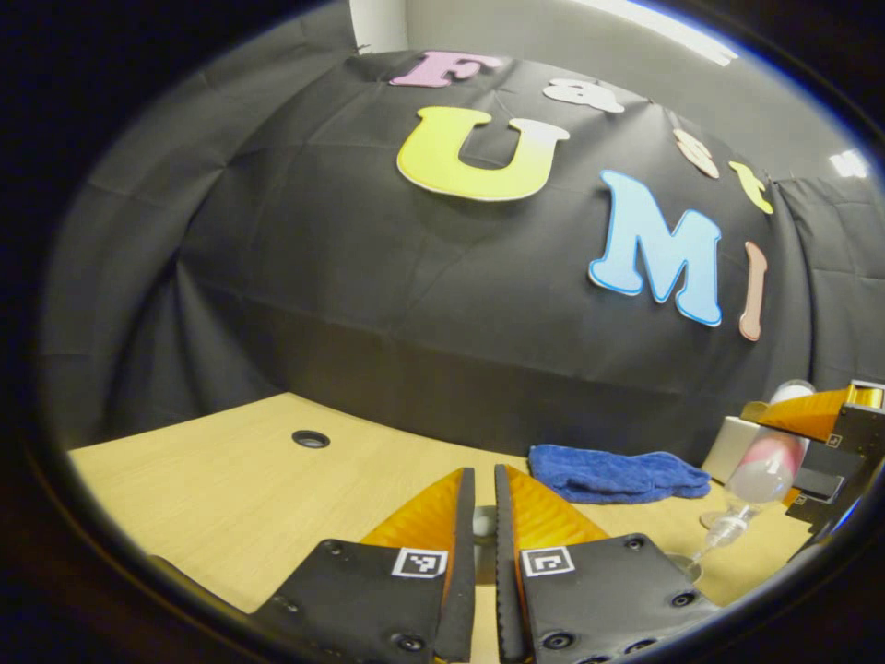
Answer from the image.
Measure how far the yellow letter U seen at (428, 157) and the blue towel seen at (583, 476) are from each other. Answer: Just about 69.7 cm.
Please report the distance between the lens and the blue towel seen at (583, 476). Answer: 37.9 cm.
